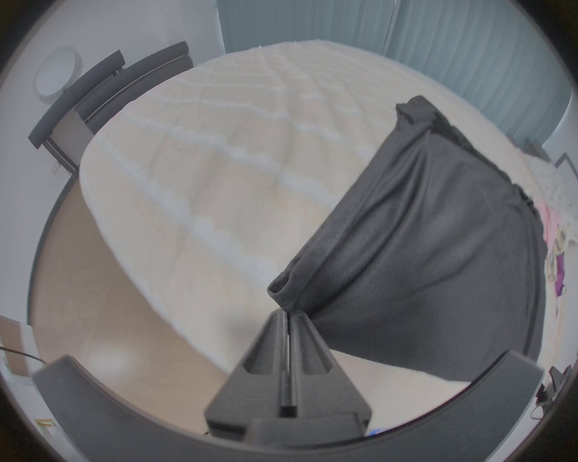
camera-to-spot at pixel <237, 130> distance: 15.4 cm
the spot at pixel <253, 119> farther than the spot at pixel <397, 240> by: 6.0 cm
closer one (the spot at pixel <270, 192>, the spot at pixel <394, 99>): the spot at pixel <270, 192>
